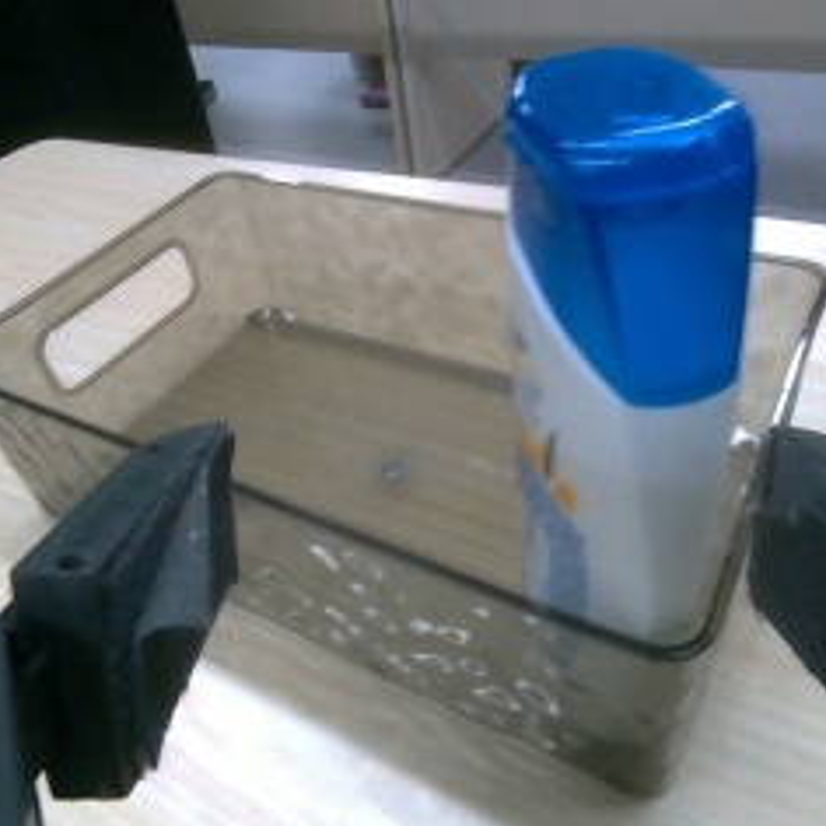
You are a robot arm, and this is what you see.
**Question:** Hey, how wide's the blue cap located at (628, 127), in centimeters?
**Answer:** 3.6 cm

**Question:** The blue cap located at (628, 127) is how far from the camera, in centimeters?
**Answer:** 10.7 cm

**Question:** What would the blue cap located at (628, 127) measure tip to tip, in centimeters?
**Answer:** 5.8 cm

